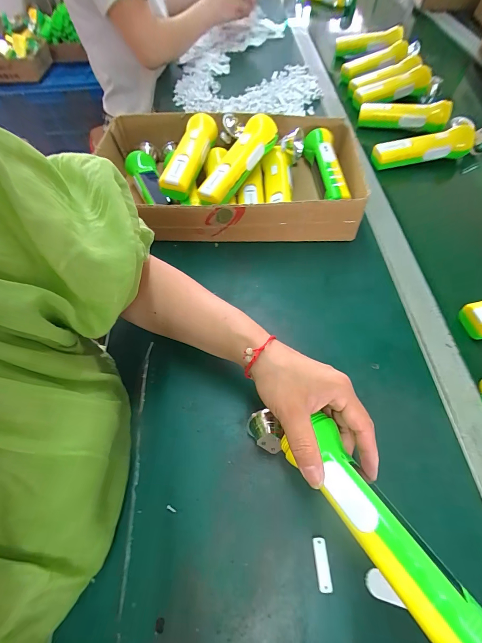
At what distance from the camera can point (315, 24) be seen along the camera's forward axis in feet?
4.521

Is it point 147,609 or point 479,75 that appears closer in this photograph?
point 147,609

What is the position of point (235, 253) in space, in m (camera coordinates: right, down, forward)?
(-0.008, -0.108, 0.462)

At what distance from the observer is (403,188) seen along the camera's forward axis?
0.599 m

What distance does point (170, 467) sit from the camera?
0.309m

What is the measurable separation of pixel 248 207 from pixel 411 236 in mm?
483

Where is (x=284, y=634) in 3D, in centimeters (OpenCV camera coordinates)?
(3.6, 25.9, 24.1)

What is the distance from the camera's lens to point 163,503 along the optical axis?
29.1cm

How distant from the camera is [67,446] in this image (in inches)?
8.12

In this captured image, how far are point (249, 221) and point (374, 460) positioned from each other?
0.333 m

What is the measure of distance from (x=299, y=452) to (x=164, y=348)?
0.733ft

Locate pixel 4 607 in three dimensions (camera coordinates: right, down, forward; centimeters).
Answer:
(-15.8, 19.1, 19.5)

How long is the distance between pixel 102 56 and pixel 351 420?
3.749ft

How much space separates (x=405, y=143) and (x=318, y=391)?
1.827ft

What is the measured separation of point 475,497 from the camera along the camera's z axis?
0.937ft

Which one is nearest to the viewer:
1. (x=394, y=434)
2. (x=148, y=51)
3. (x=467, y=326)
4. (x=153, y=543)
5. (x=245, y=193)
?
(x=153, y=543)

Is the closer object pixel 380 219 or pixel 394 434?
pixel 394 434

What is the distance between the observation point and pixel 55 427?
0.664ft

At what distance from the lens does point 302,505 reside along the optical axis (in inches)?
11.12

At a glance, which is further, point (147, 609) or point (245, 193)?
point (245, 193)

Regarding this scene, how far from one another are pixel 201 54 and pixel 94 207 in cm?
113.7

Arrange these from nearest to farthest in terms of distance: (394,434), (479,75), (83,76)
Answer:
(394,434)
(479,75)
(83,76)

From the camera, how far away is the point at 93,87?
1.406 meters
